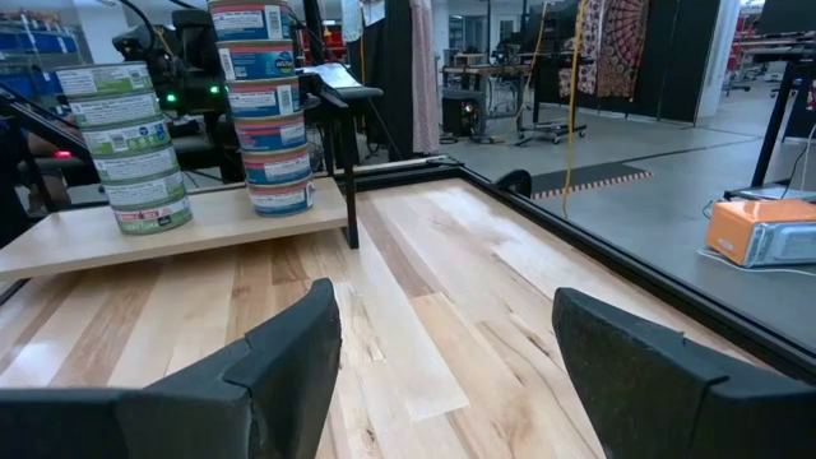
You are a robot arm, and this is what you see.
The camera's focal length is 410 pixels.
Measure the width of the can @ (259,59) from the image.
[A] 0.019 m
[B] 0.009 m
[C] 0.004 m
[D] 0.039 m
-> [D]
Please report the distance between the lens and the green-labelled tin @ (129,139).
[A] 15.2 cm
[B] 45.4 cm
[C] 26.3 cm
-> [B]
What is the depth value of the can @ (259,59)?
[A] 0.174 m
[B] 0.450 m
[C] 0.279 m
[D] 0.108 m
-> [B]
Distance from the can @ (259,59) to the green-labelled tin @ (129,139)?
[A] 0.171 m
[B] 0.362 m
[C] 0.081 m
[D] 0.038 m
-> [A]
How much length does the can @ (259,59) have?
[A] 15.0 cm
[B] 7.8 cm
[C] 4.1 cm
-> [B]
